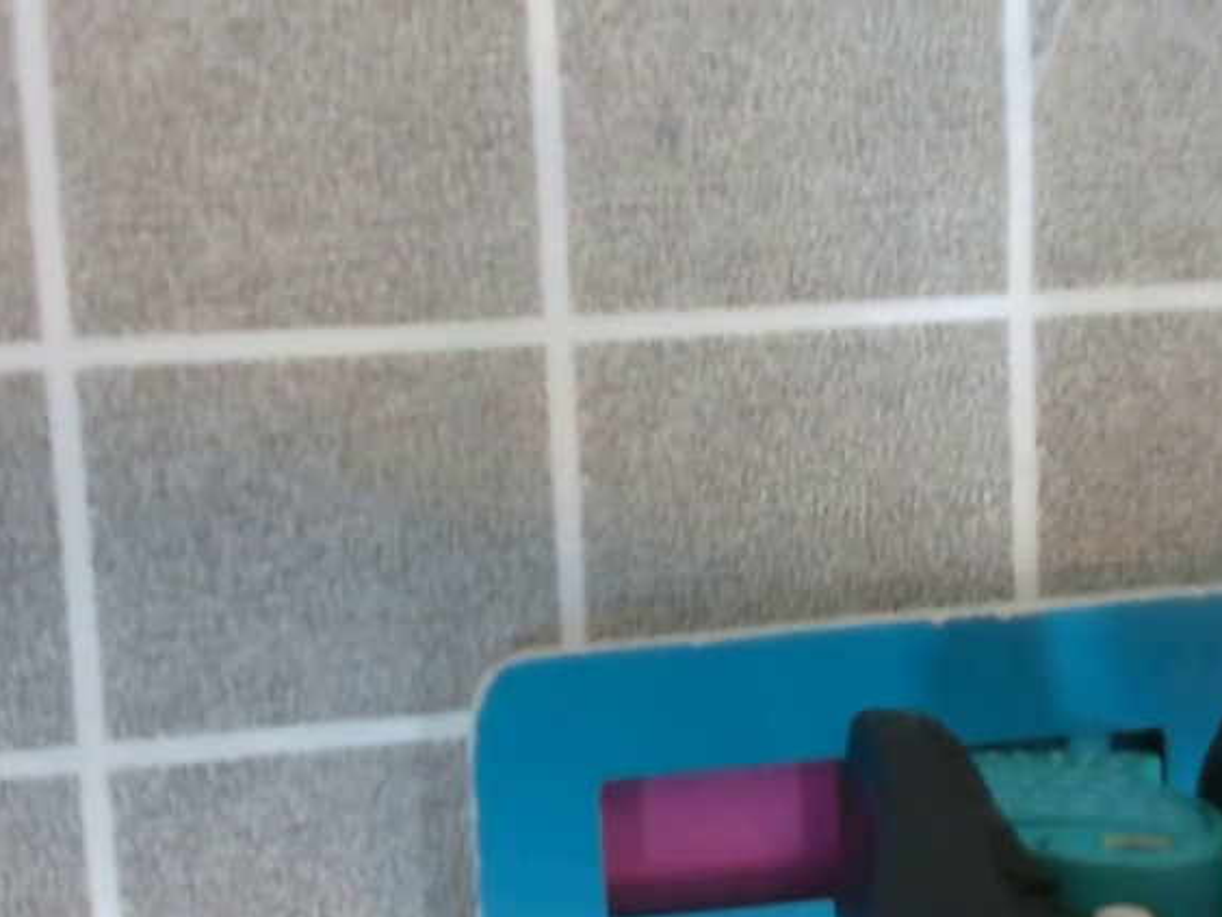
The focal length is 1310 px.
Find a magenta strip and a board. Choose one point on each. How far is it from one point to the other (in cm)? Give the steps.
Magenta strip: at (726, 837), depth ~ 13.0 cm
Board: at (544, 870), depth ~ 12.7 cm
Offset across the image ~ 1.8 cm
Depth offset = 13.0 - 12.7 = 0.3 cm
Total distance = sqrt(offset across the image**2 + depth offset**2) = sqrt(1.8**2 + 0.3**2) = 1.8 cm
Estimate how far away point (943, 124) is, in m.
0.131
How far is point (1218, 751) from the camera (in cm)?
11.6
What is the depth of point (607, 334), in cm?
12.9
